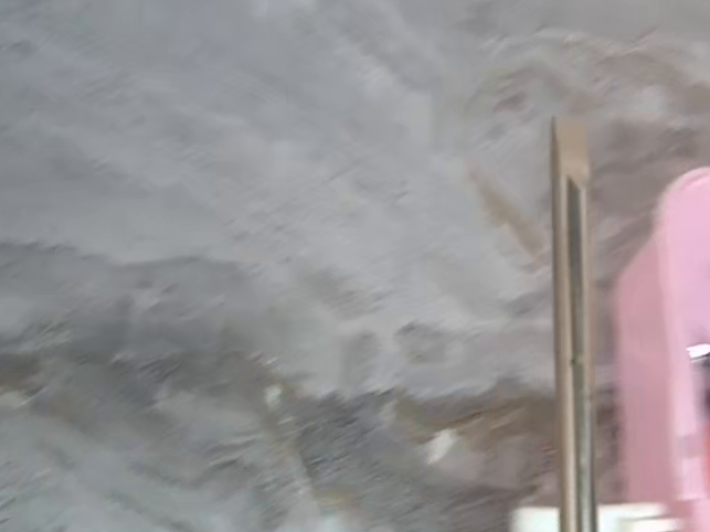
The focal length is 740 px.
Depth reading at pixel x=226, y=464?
277 mm
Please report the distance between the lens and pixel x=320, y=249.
304 mm
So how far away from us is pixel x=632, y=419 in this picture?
268 mm
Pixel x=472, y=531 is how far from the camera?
270 mm
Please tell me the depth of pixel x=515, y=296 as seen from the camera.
301 mm
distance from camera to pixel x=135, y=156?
313 mm
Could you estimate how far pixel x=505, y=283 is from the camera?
303 mm
